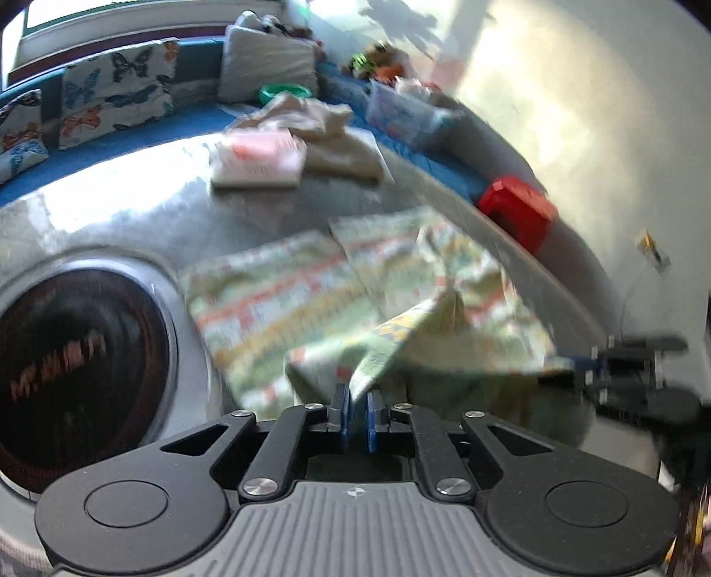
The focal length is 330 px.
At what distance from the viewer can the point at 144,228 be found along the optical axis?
0.296 m

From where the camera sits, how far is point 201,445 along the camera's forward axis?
0.078 m

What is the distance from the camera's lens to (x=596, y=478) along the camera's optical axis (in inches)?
2.03

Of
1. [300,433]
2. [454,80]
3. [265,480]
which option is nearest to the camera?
[265,480]

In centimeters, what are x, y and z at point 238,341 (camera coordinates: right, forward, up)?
(-9.3, 24.5, -2.3)

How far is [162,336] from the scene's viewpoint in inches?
9.26

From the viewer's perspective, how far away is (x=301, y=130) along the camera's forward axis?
0.442 meters

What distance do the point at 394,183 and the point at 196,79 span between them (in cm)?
158.0

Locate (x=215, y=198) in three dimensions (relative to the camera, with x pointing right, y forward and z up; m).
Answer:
(-0.171, 0.353, 0.136)

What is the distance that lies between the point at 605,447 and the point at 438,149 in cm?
152.7

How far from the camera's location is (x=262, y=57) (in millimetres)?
1342

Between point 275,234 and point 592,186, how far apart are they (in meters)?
1.470

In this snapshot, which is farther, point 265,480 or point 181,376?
point 181,376

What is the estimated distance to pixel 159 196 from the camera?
33.2 centimetres

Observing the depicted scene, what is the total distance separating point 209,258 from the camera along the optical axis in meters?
0.292

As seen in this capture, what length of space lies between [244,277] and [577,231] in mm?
1543

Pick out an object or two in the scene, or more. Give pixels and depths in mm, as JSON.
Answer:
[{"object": "garment", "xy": [320, 302], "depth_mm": 295}, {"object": "red stool", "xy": [517, 213], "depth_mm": 1182}]

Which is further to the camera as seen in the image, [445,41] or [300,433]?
[445,41]
